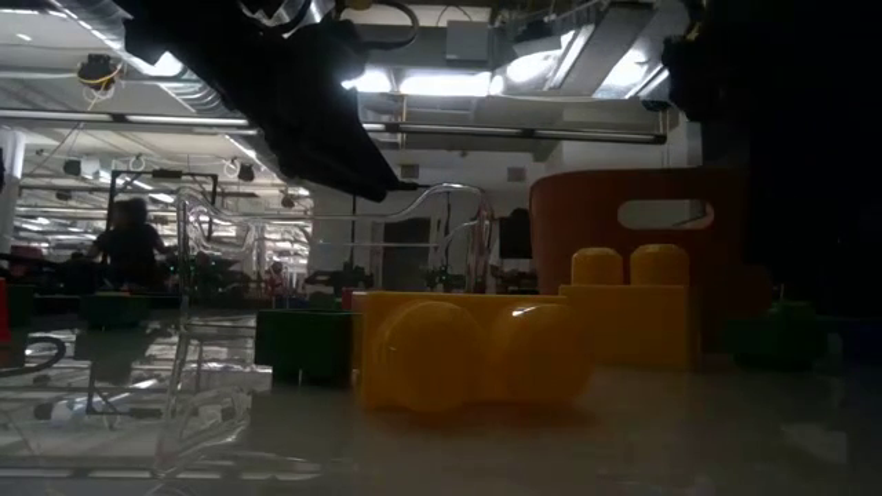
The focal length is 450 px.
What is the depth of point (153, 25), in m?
0.319
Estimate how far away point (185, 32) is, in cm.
31.6
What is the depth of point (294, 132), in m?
0.351
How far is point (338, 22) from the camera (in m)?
0.350
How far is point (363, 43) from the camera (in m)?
0.357
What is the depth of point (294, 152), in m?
0.384
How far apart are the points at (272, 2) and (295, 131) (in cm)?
9.6
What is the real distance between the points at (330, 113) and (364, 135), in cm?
3.4
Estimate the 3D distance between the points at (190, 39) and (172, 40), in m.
0.016
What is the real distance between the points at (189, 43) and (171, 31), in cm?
1.4
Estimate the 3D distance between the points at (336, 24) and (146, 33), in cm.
13.5
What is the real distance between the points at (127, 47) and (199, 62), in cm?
5.1
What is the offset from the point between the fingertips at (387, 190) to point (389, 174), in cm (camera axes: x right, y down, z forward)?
0.4, -1.0, -2.5
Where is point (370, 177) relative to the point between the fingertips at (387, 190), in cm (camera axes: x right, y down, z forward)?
-1.0, -0.6, -3.3
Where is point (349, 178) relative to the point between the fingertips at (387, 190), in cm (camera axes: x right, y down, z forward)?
-3.5, -1.2, 1.4
